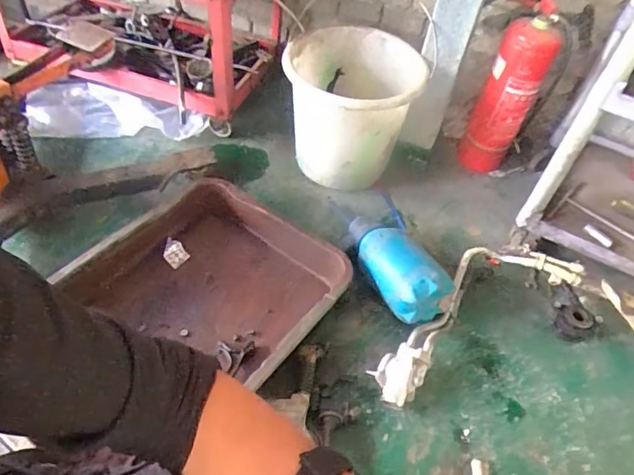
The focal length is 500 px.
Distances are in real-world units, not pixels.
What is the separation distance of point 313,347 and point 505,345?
0.407 m

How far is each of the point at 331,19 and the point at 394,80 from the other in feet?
1.056

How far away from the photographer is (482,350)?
102.8 centimetres

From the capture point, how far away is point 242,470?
0.314m

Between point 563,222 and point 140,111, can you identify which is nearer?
point 563,222

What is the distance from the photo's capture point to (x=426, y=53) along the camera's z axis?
46.29 inches

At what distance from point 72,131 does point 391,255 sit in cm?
88.0

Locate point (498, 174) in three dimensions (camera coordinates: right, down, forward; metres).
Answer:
(0.518, -0.180, 1.416)

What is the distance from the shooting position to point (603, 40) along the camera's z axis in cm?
118.4

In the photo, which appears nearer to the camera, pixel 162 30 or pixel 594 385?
pixel 594 385

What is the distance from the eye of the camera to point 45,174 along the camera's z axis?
3.569ft

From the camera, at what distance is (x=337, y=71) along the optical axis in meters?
1.268

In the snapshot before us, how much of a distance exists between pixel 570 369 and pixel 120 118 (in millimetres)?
1228

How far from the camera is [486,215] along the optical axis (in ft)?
4.224

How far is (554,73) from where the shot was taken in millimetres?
1247

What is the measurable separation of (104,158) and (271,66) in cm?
49.8

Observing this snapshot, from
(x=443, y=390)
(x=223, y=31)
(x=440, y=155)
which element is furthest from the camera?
(x=440, y=155)

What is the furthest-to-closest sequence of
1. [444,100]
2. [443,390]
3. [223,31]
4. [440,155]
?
[440,155] > [444,100] > [223,31] > [443,390]

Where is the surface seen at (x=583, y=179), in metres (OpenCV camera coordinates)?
(0.666, -0.145, 1.236)

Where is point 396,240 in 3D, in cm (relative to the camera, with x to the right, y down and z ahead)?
(16.6, 0.6, 103.1)

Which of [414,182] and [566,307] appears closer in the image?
[566,307]

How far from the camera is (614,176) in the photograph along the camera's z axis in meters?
1.248

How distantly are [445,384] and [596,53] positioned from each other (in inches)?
34.82
